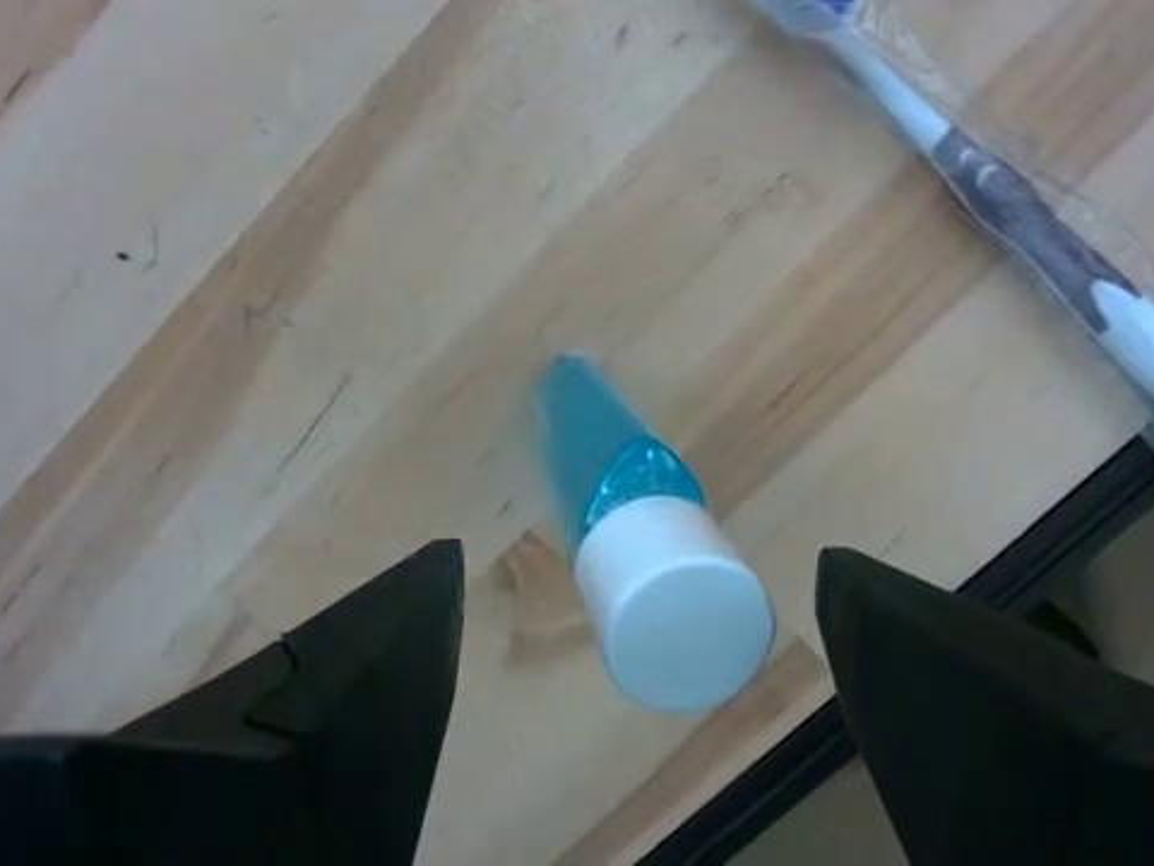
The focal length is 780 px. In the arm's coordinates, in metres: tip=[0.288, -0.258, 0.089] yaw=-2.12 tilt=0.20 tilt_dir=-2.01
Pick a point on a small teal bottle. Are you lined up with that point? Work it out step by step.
Small teal bottle: pixel (679, 604)
Going straight down, the gripper lands at: (643, 576)
Offset right in the picture ≈ 0.001 m
Offset up in the picture ≈ 0.002 m
Picture right, in the arm's axes = (cos(yaw), sin(yaw)) = (cos(-2.12), sin(-2.12)) = (-0.522, -0.853)
Picture up, in the arm's axes = (-sin(yaw), cos(yaw)) = (0.853, -0.522)
Move = offset right × picture right + offset up × picture up = 0.001 × (-0.522, -0.853) + 0.002 × (0.853, -0.522) = (0.001, -0.002) m
Goal = tip + move = (0.288, -0.258) + (0.001, -0.002) = (0.289, -0.260) m
Length of the move = √(0.001² + (-0.002)²) = 0.002 m
Lined up (within 0.02 m)? 0.002 < 0.02, so yes
